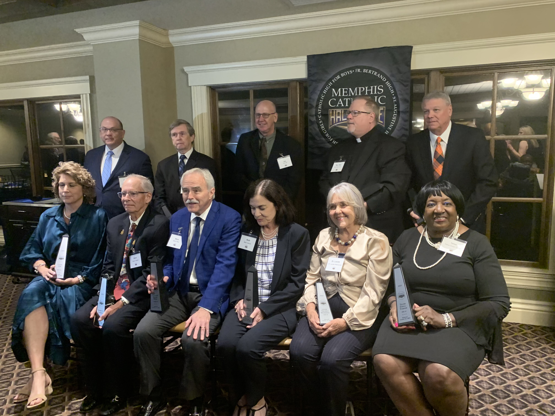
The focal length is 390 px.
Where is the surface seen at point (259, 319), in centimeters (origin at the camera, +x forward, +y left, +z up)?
(208, 10, -59)

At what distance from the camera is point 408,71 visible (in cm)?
314

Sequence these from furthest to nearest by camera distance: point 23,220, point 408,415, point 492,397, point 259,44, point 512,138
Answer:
point 23,220 → point 259,44 → point 512,138 → point 492,397 → point 408,415

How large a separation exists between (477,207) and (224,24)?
8.80 feet

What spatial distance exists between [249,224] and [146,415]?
1.15 meters

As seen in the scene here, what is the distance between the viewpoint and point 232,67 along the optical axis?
3.68m

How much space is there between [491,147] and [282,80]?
6.09 ft

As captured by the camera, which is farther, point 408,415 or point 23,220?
point 23,220

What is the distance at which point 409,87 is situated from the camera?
3160 millimetres

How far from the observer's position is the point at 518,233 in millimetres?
3188

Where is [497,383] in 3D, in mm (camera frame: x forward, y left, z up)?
(2385, -1349, -1077)

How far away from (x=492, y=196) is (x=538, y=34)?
1.22 metres

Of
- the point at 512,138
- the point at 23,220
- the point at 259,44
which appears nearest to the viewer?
the point at 512,138

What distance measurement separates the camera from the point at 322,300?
200 centimetres

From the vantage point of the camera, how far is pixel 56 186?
2.59m

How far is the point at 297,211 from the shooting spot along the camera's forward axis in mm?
3701

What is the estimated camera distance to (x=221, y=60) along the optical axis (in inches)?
147

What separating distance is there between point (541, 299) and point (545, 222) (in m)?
0.63

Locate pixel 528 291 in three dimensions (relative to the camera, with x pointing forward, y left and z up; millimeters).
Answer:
(3178, -2048, -682)

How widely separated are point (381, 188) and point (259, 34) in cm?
195

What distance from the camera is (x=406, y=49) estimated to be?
123 inches

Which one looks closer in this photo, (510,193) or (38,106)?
(510,193)

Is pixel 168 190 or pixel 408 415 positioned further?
pixel 168 190
